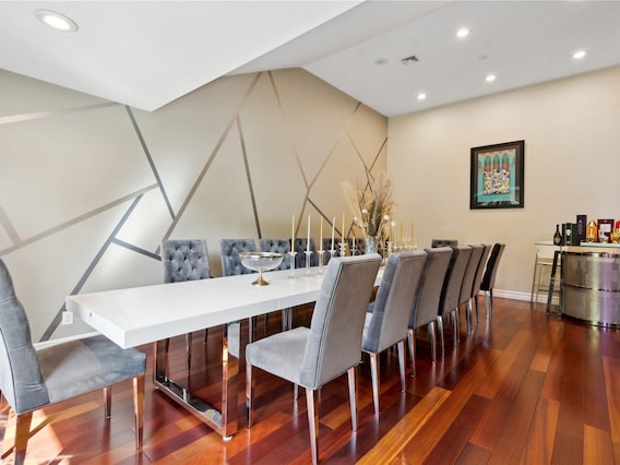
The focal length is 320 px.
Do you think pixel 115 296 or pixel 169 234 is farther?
pixel 169 234

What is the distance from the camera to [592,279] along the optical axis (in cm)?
378

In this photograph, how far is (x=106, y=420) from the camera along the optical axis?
70.8 inches

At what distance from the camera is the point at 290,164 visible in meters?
4.65

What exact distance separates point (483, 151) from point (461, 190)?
734 millimetres

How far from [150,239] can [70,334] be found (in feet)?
3.45

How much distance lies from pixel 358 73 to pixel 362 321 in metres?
4.18

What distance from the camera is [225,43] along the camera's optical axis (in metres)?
2.19

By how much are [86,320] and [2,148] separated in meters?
1.99

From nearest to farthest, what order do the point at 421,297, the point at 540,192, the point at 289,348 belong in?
the point at 289,348, the point at 421,297, the point at 540,192

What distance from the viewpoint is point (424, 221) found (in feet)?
19.9

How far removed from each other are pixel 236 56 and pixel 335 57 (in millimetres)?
2360

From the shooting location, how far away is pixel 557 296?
476 cm

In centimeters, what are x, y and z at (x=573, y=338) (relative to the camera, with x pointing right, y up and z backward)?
(273, -110, -323)

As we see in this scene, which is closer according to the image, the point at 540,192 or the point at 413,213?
the point at 540,192

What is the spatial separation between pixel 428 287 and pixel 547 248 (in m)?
3.26

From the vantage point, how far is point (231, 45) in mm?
2227

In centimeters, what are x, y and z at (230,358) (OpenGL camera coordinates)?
(-40, -65, -164)

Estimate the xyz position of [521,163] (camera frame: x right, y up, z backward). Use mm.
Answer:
(3372, 1105, -4995)

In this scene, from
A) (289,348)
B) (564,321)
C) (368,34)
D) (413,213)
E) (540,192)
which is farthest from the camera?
(413,213)

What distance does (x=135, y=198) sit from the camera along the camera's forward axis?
3.17 m

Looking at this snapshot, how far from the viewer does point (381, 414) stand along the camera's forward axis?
1868 millimetres

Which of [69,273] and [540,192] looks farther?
[540,192]
